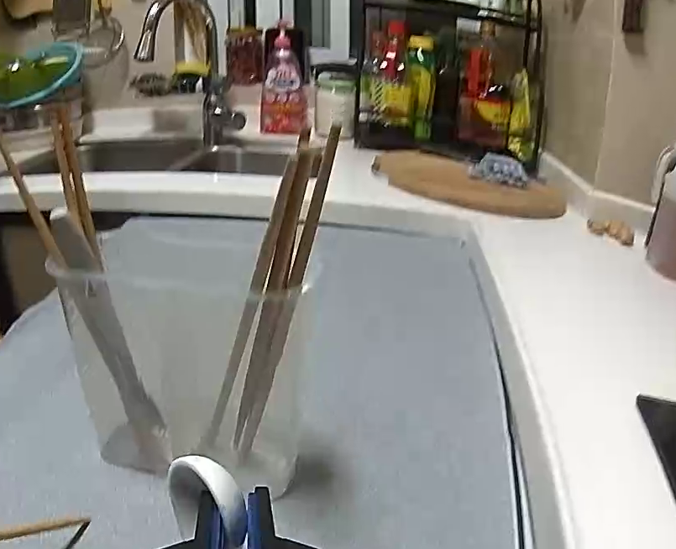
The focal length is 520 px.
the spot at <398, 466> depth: 0.348 meters
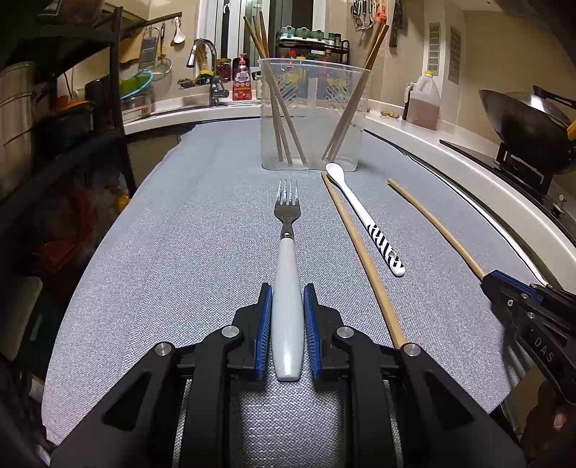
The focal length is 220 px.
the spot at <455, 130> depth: 0.724 meters
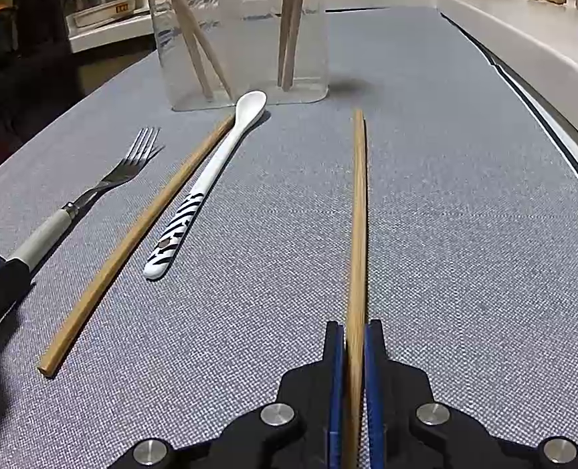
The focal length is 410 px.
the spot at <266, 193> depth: 0.212 meters
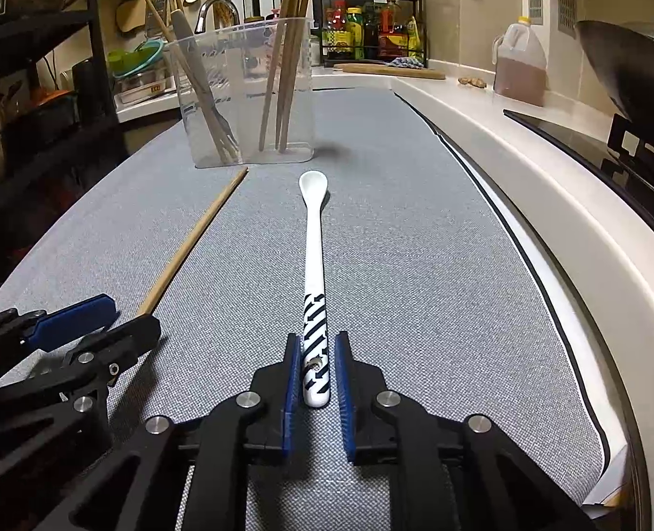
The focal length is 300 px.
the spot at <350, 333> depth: 0.138 meters
